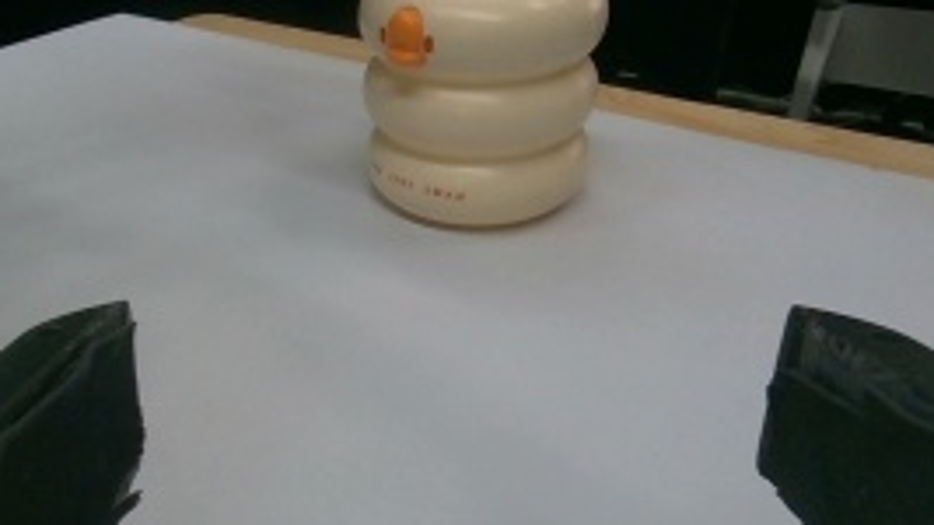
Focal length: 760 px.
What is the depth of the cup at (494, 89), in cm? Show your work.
True span ~ 9.4 cm
Edge pixels: (365, 89), (592, 89)
Apparent span = 592 - 365 = 227 px
Distance = focal length * true span / apparent span = 760 * 9.4 / 227 = 31.5 cm
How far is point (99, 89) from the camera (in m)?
0.51
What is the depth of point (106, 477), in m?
0.08
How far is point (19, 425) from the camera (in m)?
0.07
